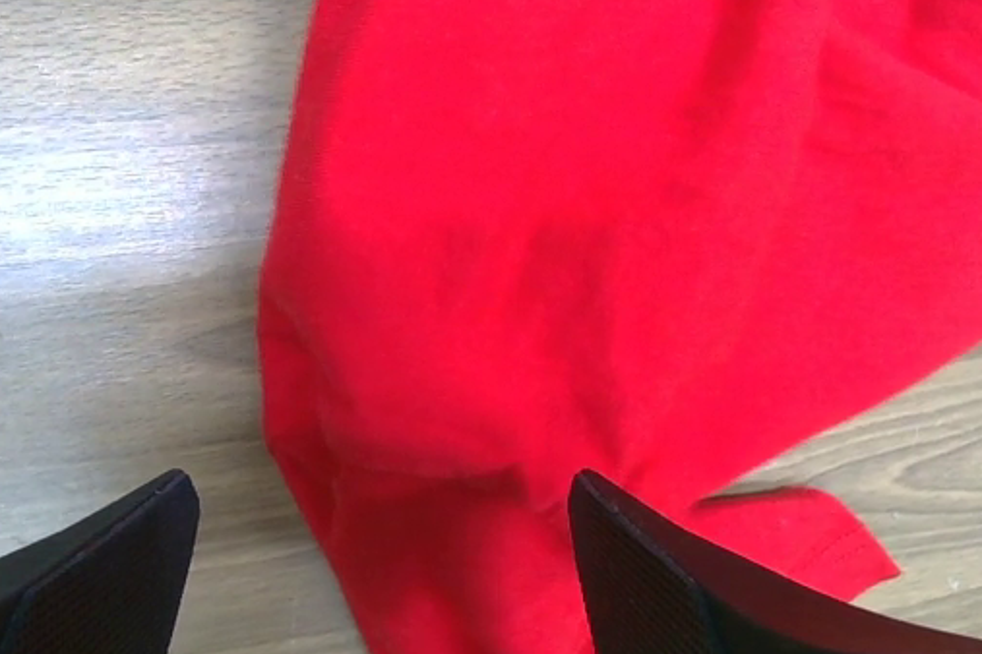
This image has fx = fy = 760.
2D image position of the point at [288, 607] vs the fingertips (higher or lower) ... lower
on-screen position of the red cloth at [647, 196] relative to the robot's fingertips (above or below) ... above
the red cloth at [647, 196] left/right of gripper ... right
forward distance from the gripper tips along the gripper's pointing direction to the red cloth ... 7.9 cm
